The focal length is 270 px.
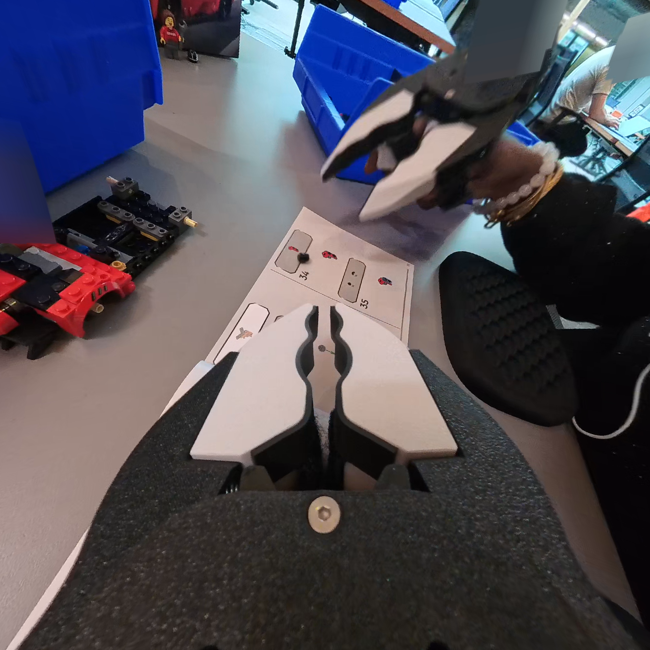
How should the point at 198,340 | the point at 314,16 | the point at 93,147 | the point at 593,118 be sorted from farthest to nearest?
1. the point at 593,118
2. the point at 314,16
3. the point at 93,147
4. the point at 198,340

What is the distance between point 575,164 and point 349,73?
16.223 feet

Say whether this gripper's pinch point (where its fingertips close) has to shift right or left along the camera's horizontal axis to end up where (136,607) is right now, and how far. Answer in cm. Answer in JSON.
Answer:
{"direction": "left", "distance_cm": 2.7}

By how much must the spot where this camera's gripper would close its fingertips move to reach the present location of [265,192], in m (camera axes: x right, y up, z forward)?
(-0.059, 0.122, 0.124)

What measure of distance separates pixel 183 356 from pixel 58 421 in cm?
5.7

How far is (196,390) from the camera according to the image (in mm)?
81

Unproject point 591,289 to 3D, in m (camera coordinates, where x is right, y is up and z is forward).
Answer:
(0.274, 0.036, 0.280)

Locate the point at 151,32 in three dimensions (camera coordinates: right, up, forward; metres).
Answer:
(-0.119, 0.200, 0.186)

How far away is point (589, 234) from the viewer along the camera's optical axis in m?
0.258

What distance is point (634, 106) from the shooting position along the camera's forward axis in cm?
336.1

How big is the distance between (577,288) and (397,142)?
0.779ft

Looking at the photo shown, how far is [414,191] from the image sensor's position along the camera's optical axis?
19.1 cm

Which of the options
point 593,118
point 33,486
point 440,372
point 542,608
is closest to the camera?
point 542,608

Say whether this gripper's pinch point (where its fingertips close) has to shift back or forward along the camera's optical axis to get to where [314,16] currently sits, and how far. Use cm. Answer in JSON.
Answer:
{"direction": "forward", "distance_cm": 20.2}

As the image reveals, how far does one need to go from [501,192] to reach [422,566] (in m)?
0.303

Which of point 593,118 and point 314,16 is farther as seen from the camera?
point 593,118

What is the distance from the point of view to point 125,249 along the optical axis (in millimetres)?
177

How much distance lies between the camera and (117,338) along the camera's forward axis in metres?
0.149

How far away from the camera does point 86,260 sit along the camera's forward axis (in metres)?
0.151

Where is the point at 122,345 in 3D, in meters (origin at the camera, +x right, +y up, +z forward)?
(-0.110, -0.011, 0.148)

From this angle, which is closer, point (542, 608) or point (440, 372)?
point (542, 608)

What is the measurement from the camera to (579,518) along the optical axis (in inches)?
7.36

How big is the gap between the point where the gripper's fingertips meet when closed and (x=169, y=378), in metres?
0.092

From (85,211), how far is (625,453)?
41.0cm

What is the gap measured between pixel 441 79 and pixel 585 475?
1.051ft

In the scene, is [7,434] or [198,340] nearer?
[7,434]

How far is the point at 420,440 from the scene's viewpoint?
0.066m
